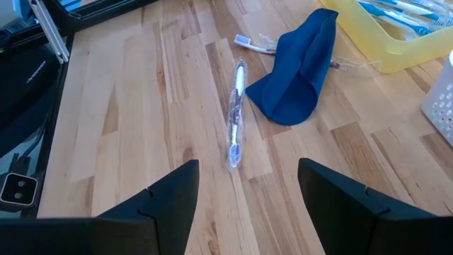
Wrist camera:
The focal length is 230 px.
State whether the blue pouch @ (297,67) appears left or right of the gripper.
Right.
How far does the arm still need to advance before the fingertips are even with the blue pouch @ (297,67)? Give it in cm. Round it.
25 cm.
